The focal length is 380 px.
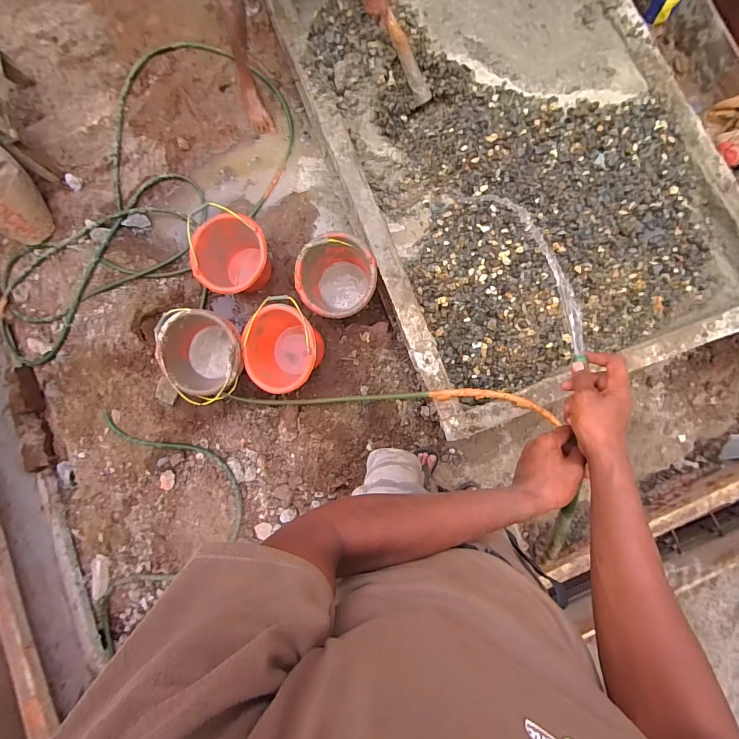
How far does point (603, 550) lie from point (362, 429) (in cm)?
105.3

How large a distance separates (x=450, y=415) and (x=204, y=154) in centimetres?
159.5

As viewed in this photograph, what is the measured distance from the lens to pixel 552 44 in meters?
1.448

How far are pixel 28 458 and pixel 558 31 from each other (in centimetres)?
293.4

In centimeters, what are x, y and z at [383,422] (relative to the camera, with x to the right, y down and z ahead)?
(5.4, 20.1, 142.1)

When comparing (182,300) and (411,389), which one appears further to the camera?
(182,300)

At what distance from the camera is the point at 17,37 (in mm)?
1806

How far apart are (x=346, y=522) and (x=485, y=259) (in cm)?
108.7

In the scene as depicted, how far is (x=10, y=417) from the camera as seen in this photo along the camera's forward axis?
1.858 m

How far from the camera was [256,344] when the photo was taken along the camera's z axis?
1.396 m

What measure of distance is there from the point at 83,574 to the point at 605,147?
9.362 feet

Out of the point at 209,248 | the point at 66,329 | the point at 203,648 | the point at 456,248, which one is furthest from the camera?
the point at 66,329

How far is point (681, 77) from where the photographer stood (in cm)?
188.3

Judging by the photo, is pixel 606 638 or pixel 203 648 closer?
pixel 203 648

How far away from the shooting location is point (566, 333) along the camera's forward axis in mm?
1271

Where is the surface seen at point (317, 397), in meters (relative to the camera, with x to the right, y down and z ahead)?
(-0.199, 0.109, 1.457)

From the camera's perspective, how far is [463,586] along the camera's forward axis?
0.341m

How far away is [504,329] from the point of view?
128.9 centimetres

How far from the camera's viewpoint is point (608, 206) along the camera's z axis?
52.20 inches

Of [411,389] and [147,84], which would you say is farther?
[147,84]

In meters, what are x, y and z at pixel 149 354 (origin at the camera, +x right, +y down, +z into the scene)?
(-0.904, -0.063, 1.551)

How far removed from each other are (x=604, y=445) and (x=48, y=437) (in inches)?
89.91

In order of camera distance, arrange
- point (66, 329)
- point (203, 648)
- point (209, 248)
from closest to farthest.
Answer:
point (203, 648), point (209, 248), point (66, 329)
